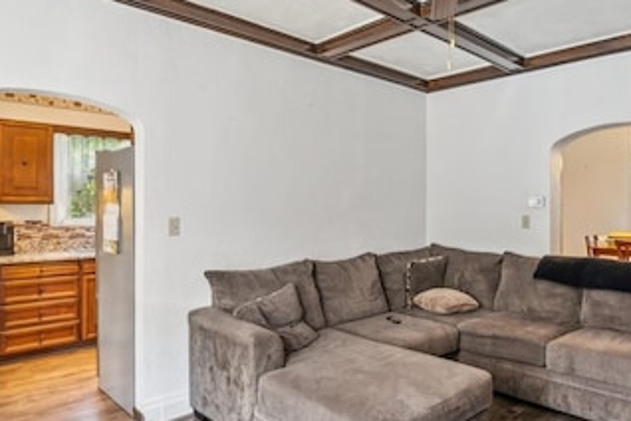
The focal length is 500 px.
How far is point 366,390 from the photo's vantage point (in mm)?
2392

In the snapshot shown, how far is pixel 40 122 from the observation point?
219 inches

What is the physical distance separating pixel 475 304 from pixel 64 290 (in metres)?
3.94

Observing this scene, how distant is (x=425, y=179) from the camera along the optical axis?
17.7 feet

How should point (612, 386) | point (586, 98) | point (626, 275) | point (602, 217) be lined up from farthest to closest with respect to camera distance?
point (602, 217) > point (586, 98) > point (626, 275) > point (612, 386)

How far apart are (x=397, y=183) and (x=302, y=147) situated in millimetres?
1266

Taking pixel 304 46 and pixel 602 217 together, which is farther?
pixel 602 217

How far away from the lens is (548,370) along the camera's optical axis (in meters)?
3.21

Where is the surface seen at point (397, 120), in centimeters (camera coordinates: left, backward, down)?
(-86, -510, -89)

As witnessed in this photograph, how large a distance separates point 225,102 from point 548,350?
286 cm

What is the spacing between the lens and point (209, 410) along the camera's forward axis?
128 inches

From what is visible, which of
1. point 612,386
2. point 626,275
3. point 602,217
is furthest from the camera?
point 602,217

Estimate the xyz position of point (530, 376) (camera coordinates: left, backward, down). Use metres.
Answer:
(-1.51, -3.29, 1.15)

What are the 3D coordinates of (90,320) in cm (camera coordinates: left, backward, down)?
(225, -534, 115)

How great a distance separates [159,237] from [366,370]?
1.64 meters

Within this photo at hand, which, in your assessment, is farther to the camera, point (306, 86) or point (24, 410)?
point (306, 86)

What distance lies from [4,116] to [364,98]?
11.6 feet

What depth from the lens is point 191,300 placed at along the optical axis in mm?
3568

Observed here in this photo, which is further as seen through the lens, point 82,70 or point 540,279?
point 540,279

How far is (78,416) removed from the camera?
11.5 feet

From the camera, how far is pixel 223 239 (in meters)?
3.75

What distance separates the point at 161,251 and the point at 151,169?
0.53 meters

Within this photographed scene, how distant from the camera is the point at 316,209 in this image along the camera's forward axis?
4.37 m
